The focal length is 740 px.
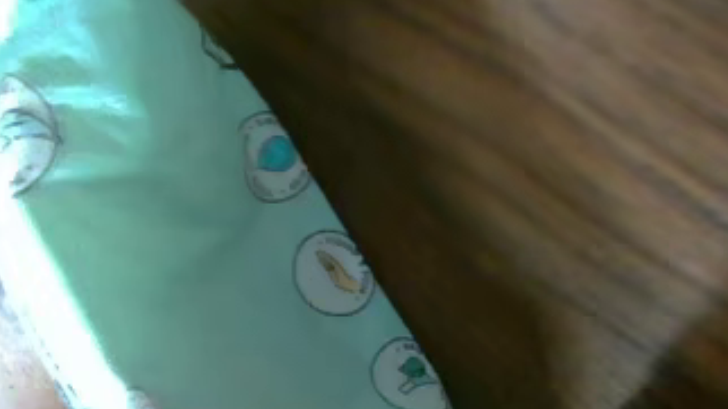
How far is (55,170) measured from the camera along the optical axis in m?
0.083

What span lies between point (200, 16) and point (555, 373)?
7.4 cm

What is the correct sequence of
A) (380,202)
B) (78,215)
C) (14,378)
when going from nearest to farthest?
1. (78,215)
2. (380,202)
3. (14,378)

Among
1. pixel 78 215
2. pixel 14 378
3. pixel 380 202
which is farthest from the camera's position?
pixel 14 378

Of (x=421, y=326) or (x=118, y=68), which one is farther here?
(x=421, y=326)

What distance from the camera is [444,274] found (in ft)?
0.337

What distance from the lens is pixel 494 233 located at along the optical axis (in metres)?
0.095

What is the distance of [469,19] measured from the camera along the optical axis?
8.5cm

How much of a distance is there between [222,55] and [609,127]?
0.049m

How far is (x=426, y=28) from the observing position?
0.089m

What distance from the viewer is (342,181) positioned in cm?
10.8

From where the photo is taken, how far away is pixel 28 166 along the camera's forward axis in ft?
0.272

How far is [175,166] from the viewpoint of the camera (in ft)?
0.287

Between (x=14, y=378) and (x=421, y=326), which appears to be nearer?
(x=421, y=326)

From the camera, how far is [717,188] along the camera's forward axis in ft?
0.247

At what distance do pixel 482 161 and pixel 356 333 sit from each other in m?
0.027

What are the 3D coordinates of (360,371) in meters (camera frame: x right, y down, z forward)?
(0.000, 0.021, 0.091)

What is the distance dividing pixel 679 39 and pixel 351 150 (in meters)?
0.047

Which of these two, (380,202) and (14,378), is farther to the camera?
(14,378)

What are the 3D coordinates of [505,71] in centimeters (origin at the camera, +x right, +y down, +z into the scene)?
(1.6, -1.5, 8.5)

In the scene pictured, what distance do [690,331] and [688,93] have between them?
28 millimetres

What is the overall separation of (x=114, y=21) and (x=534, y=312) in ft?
0.209

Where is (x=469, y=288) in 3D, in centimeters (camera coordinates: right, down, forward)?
(1.5, 1.2, 10.1)
